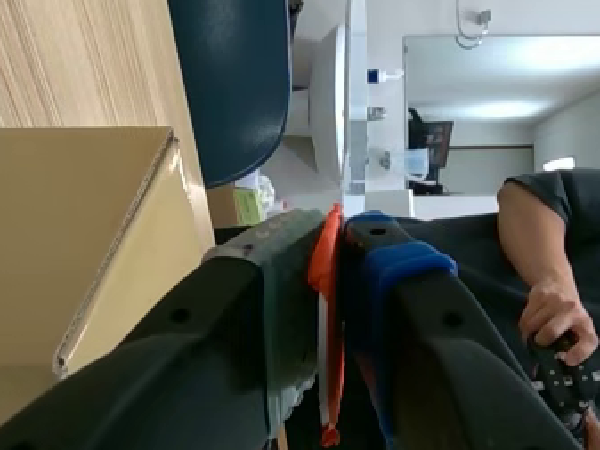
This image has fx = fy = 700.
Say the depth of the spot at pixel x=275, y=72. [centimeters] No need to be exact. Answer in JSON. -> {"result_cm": 63}
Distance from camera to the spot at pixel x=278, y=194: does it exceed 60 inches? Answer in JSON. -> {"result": true}
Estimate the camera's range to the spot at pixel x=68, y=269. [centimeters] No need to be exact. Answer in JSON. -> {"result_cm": 18}
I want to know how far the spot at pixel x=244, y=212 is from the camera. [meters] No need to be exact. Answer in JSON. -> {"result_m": 2.29}
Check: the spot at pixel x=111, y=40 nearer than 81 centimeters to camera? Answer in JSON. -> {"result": true}
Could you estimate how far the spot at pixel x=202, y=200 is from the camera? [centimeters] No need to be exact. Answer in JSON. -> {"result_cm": 61}
